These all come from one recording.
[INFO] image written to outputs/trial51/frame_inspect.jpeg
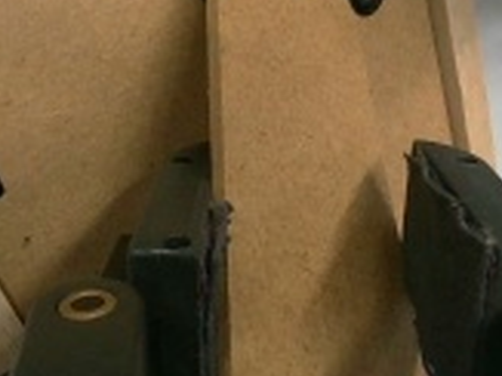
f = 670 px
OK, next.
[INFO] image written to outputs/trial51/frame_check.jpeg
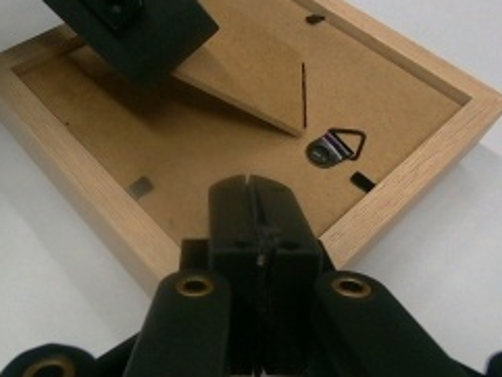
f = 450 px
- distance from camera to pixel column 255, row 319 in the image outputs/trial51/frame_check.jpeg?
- 75mm
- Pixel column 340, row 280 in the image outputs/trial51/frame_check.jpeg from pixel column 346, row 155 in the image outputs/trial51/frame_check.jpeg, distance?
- 67mm
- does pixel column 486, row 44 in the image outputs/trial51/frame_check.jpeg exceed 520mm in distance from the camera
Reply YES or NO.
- NO
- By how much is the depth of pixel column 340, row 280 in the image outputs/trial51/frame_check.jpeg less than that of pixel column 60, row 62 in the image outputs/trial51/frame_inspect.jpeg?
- 29mm
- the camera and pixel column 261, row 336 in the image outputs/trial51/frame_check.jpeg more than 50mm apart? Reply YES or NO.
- YES
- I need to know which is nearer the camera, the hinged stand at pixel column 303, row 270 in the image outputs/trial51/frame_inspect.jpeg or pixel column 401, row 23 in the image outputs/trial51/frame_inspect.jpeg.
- the hinged stand at pixel column 303, row 270 in the image outputs/trial51/frame_inspect.jpeg
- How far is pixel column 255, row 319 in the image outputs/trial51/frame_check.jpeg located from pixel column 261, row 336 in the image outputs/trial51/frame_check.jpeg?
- 3mm
